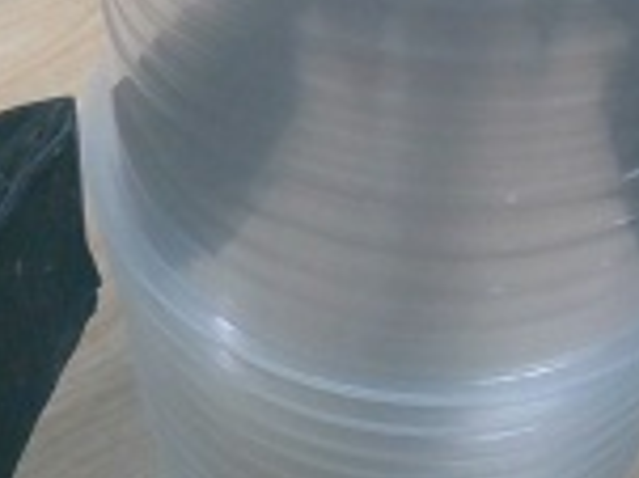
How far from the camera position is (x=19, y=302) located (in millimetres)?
82

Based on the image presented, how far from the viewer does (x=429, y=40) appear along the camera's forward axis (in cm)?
6.4

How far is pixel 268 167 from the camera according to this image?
0.074 meters

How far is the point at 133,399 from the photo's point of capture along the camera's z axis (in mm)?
180

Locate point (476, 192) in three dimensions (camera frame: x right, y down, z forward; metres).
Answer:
(0.012, -0.004, 0.072)

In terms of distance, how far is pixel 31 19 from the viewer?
0.251 m

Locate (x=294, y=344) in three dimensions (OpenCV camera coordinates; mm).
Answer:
(-2, 9, 82)

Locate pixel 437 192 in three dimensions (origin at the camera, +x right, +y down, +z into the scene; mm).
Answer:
(9, -4, 72)

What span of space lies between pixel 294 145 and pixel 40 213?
28mm

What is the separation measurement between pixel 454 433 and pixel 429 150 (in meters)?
0.028

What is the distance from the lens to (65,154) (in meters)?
0.091

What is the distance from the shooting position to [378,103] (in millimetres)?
68

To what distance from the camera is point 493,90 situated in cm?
6.7

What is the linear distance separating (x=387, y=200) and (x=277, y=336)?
18mm

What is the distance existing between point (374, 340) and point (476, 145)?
0.065ft

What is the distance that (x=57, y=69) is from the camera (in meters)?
0.238

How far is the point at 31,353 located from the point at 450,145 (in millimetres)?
43
